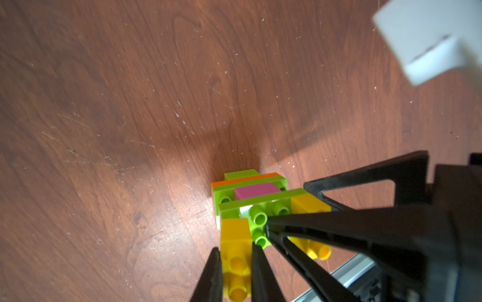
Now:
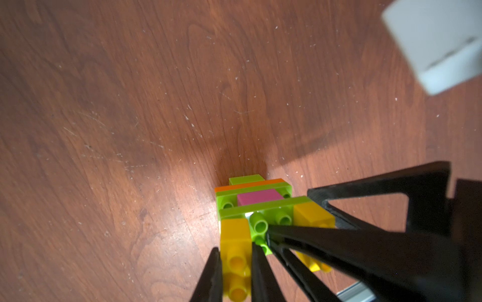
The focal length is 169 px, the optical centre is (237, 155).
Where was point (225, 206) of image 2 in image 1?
[223, 201]
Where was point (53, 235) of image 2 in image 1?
[38, 249]
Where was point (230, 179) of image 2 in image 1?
[226, 174]
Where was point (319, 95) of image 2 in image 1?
[306, 86]
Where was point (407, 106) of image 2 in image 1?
[385, 94]
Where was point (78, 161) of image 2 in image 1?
[62, 167]
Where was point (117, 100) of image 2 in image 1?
[101, 99]
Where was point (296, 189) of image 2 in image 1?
[289, 179]
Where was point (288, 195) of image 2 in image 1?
[283, 188]
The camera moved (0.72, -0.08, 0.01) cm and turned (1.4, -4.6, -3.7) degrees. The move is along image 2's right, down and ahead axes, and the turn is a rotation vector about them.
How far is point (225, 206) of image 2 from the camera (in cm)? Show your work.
In image 1: (223, 201)
Lens distortion: small
With the camera's turn undone = (223, 201) rotated by (-1.4, 4.6, 3.7) degrees = (233, 205)
Shift in x = 233 - 225 = 8 px, too small to triangulate
Depth by eye ~ 13.1 cm
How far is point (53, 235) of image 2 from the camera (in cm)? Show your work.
In image 1: (38, 249)
Lens distortion: small, but non-square pixels can throw off triangulation
Depth by eye ~ 15.1 cm
